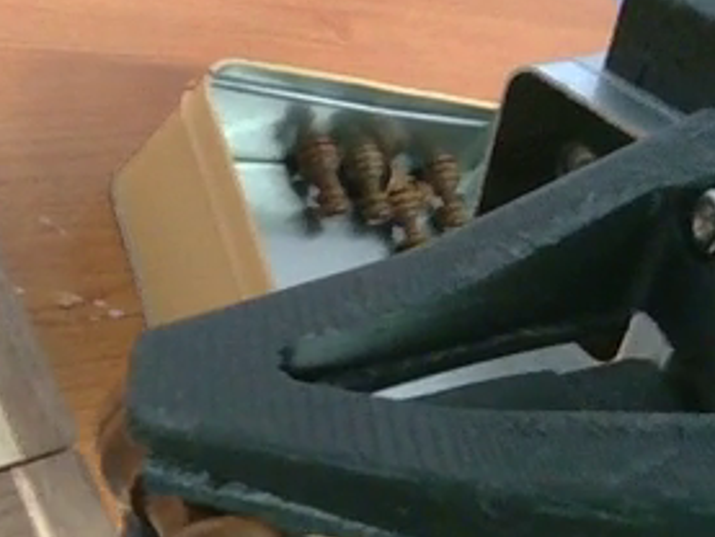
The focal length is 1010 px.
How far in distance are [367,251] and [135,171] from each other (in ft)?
0.369

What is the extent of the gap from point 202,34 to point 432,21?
0.163 m

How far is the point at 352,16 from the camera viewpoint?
18.88 inches

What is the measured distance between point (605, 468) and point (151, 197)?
0.793 feet

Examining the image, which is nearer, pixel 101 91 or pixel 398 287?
pixel 398 287

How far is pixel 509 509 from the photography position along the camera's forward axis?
8.5 centimetres

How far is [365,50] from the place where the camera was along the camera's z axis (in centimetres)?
47.2

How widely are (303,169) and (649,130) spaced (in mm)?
230

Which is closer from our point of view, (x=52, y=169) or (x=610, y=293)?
(x=610, y=293)

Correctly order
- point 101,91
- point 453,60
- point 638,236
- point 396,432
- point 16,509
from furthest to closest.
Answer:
point 453,60 > point 101,91 > point 16,509 > point 638,236 > point 396,432

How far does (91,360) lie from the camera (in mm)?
290

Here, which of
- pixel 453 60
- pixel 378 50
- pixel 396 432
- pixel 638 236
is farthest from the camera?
pixel 453 60

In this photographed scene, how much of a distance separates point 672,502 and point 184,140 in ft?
0.766

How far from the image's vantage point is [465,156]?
429mm

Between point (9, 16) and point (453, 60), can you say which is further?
point (453, 60)

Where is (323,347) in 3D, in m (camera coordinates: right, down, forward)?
(-0.004, 0.008, 0.104)

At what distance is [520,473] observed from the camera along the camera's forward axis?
0.085 meters

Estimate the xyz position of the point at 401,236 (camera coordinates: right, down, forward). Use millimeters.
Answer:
(16, -13, 410)

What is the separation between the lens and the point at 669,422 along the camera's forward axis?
87 millimetres

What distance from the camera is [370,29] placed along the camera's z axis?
485mm

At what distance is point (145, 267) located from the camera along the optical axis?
0.311 meters

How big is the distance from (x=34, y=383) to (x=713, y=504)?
0.196m

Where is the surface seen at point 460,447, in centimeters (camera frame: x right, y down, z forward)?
(0.8, 1.5, 8.8)
